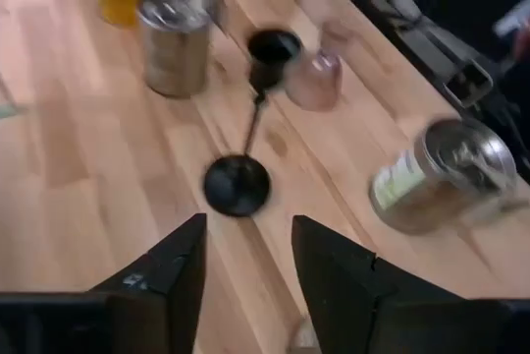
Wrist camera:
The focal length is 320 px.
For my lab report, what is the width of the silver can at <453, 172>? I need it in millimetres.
Approximately 79 millimetres.
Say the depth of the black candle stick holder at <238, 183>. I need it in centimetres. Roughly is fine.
I'd estimate 31 centimetres.
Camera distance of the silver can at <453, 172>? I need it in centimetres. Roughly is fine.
25 centimetres, roughly.
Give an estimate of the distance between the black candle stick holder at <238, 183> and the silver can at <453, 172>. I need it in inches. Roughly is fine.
Roughly 7 inches in a straight line.
